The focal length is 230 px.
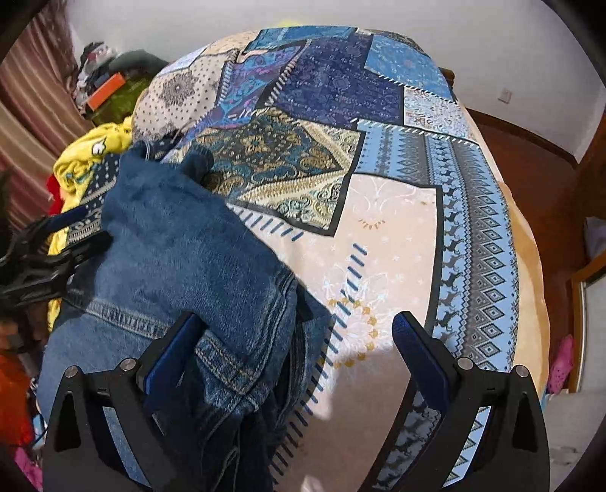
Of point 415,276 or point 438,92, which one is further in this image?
point 438,92

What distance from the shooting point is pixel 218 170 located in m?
0.240

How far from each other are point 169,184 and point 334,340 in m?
0.170

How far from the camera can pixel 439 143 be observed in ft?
0.805

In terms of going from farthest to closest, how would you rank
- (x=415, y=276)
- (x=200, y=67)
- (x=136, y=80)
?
(x=136, y=80), (x=200, y=67), (x=415, y=276)

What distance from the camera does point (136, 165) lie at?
0.538 ft

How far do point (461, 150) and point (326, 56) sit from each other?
11.26 inches

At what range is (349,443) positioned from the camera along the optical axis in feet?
0.393

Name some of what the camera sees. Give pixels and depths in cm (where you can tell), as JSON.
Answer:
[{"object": "bed", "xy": [397, 234], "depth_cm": 18.7}, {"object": "jeans", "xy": [181, 257]}]

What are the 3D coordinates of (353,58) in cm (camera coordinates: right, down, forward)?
(11.2, -36.7, 32.4)

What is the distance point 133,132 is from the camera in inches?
16.74

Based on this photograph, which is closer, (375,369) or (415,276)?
(375,369)

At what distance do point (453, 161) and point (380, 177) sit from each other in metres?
0.105

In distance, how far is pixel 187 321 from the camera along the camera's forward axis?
93mm

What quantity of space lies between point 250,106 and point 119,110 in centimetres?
139.1

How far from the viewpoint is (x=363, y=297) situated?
0.171 meters

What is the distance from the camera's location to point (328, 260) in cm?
19.6

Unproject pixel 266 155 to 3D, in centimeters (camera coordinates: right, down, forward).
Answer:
(-3.3, -10.9, 25.3)
